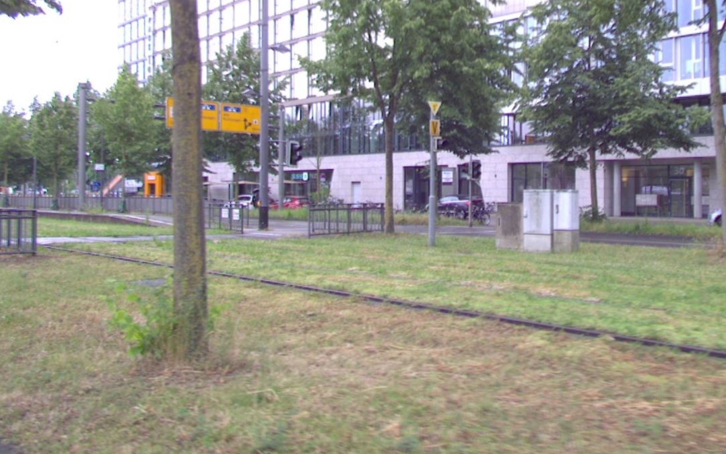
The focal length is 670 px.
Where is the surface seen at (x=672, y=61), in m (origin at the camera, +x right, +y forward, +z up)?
(17.41, 35.33, 9.00)

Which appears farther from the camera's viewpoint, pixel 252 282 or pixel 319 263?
pixel 319 263

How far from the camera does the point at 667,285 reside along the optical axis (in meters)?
8.93

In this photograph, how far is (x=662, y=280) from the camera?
9.57 metres

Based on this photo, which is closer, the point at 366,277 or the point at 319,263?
the point at 366,277

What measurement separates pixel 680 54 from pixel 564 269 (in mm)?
29506

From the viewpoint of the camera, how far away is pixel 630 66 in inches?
958

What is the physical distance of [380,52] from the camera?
19.2 meters

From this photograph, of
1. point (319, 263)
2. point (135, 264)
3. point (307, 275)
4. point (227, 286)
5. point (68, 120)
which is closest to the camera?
point (227, 286)

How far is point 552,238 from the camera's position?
47.7ft

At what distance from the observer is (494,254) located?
15.4m

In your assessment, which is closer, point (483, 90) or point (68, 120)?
point (483, 90)

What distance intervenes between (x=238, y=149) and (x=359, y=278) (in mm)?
41747

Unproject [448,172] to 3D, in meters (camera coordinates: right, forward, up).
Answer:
(6.57, 50.83, 4.02)

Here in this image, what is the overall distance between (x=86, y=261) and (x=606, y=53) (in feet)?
74.8

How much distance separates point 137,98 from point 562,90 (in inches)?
843

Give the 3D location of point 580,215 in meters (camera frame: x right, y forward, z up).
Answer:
(4.81, 14.33, 0.24)

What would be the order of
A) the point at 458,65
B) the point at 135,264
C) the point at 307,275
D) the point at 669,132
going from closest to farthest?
1. the point at 307,275
2. the point at 135,264
3. the point at 458,65
4. the point at 669,132

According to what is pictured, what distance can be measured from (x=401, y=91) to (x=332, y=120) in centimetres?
4505

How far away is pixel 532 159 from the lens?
150 ft

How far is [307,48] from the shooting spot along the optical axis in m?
66.1

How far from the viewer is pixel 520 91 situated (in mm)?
19305

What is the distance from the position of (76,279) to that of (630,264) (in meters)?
9.62
